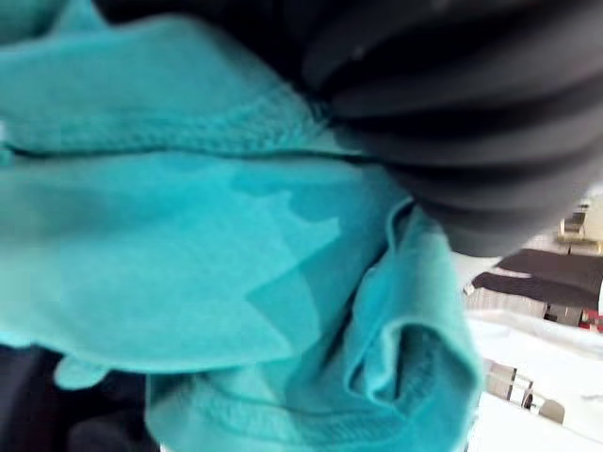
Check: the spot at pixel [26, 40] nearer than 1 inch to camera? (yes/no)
No.
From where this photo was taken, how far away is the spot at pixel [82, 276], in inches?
2.7 inches.
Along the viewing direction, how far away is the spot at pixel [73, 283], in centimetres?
6.9 centimetres.
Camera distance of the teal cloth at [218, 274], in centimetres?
7.3 centimetres.
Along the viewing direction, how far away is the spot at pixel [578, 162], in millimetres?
59 millimetres.
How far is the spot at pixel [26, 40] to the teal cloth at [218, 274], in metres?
0.064 metres.
